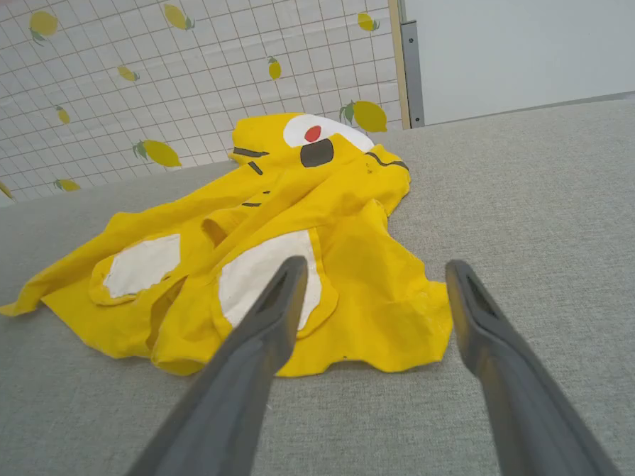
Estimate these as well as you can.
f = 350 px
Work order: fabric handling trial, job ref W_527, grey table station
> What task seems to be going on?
The gripper seems to be about to pick up or arrange a piece of cloth.
> What distance separates the garment @ (250, 223) from the camera? Tell me briefly.
Somewhere near 0.235 m.
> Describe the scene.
A crumpled yellow cloth item with white patches and dark markings lies on a plain grey surface. Behind it is a white backdrop with a grid pattern and yellow lemons, next to a plain white panel. Two dark gripper fingers reach in from the bottom of the view.
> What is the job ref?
W_527
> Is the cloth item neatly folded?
No, it is lying crumpled and loosely spread out.
